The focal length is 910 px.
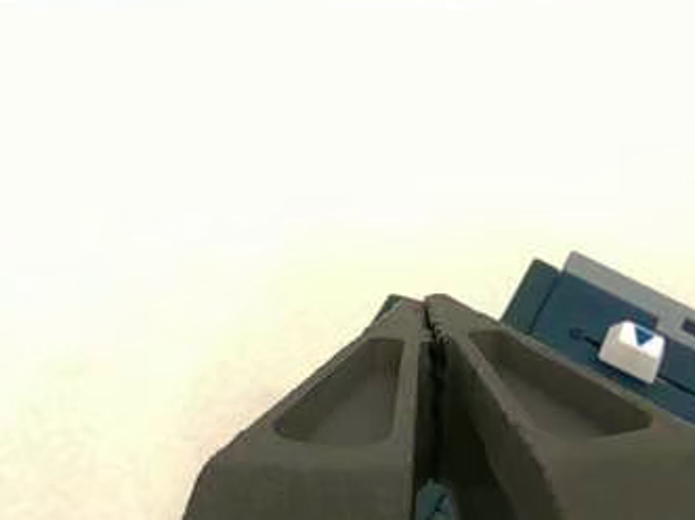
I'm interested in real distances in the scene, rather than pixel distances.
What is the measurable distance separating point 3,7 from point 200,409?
0.881 ft

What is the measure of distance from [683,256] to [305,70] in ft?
0.715

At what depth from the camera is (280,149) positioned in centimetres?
45.8

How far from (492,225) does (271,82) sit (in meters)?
0.142

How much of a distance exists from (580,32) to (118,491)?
13.89 inches

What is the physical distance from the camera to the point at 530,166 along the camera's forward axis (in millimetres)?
463

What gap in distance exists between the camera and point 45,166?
0.444 m

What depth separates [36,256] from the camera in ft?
1.371

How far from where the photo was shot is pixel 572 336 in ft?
1.013

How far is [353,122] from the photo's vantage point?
0.472 m

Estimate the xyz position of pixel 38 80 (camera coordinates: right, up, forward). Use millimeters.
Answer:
(-162, 95, 473)

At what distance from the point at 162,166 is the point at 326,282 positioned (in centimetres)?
10.3

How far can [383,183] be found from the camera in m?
0.452

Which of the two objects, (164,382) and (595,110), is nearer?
(164,382)

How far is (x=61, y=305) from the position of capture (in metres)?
0.406

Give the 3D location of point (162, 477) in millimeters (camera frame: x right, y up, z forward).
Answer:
(-73, -85, 369)

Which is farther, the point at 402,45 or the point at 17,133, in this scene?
the point at 402,45

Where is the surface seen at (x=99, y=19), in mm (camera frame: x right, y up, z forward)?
(-138, 135, 500)

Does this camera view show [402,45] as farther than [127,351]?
Yes

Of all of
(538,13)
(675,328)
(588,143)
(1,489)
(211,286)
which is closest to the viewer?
(675,328)

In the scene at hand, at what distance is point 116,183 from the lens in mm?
442

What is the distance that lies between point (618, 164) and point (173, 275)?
0.233 metres

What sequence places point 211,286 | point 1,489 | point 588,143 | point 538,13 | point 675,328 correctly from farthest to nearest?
1. point 538,13
2. point 588,143
3. point 211,286
4. point 1,489
5. point 675,328
